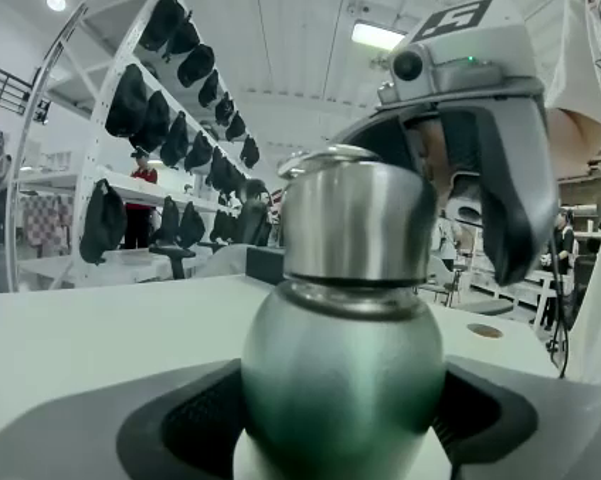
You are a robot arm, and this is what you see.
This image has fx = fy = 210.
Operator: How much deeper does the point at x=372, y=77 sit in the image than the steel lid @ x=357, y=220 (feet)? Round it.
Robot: 7 feet
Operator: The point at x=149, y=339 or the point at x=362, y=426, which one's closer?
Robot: the point at x=362, y=426
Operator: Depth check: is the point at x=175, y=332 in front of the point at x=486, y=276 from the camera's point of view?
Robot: yep
